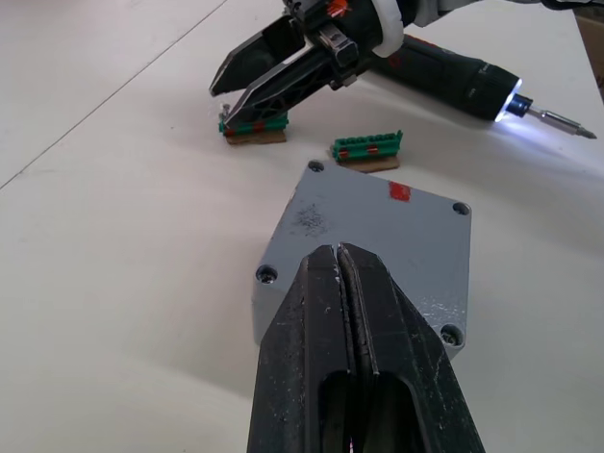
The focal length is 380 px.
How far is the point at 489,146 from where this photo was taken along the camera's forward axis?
0.29m

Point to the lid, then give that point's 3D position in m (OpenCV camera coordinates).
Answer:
[377, 228], at (0.031, 0.001, 0.155)

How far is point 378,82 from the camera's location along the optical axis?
32.6 cm

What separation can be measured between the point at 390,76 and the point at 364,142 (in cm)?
11.6

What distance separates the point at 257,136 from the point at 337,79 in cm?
6.3

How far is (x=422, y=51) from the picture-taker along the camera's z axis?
29.4 cm

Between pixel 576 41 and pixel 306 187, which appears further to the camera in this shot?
pixel 576 41

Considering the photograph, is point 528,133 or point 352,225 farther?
point 528,133

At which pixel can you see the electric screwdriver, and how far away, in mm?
(454,77), 285 mm

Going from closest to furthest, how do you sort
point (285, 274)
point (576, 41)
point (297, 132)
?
point (285, 274) → point (297, 132) → point (576, 41)

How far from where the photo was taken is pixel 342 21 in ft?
0.67

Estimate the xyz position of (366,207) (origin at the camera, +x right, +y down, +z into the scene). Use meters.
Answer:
(0.028, -0.008, 0.163)

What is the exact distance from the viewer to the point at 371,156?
25.0cm

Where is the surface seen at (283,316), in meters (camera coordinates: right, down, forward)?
(-0.003, 0.017, 0.070)

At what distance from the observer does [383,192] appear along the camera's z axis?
171 mm

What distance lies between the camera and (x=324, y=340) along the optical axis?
0.06 m

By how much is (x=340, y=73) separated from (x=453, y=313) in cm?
15.0

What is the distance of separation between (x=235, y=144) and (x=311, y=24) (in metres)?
0.09

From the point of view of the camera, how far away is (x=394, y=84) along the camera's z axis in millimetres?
326
